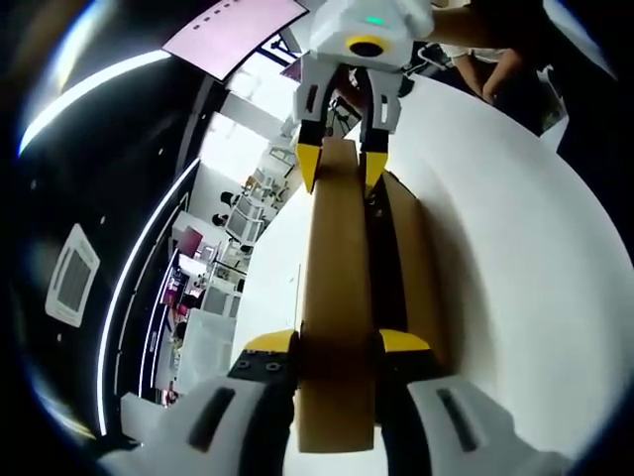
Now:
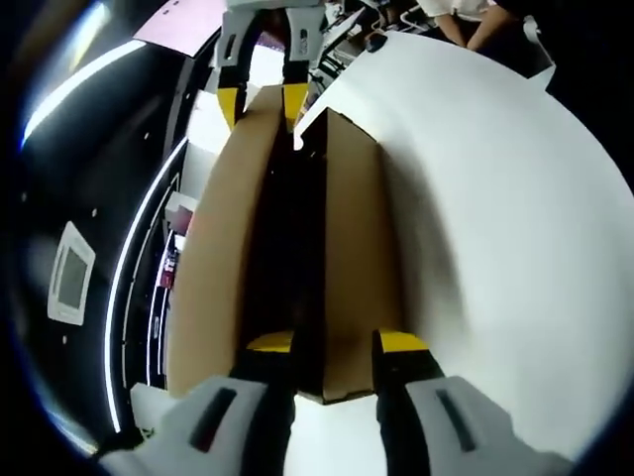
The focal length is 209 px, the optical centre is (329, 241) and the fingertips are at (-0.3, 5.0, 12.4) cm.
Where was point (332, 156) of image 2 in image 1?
[394, 217]
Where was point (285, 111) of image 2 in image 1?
[366, 178]
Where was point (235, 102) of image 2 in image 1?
[316, 162]
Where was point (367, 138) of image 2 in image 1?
[409, 195]
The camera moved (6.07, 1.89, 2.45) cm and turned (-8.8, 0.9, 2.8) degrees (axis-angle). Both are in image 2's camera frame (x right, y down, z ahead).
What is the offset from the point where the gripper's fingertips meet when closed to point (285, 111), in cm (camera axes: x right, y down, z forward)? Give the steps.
In image 1: (366, 178)
Lens distortion: too large to triangulate
Estimated depth ≈ 15.9 cm
Right of the camera ≈ -4.0 cm
Down from the camera ≈ -11.7 cm
Offset = (right, down, depth) − fingertips = (-4.0, -11.7, 15.9) − (-0.3, 5.0, 12.4) = (-3.7, -16.7, 3.5) cm
Between the fingers? no
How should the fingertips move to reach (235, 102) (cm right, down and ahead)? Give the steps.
In image 1: (316, 162)
Lens distortion: too large to triangulate
Estimated depth ≈ 14.3 cm
Right of the camera ≈ -8.5 cm
Down from the camera ≈ -12.5 cm
Offset = (right, down, depth) − fingertips = (-8.5, -12.5, 14.3) − (-0.3, 5.0, 12.4) = (-8.2, -17.5, 1.9) cm
Between the fingers? no
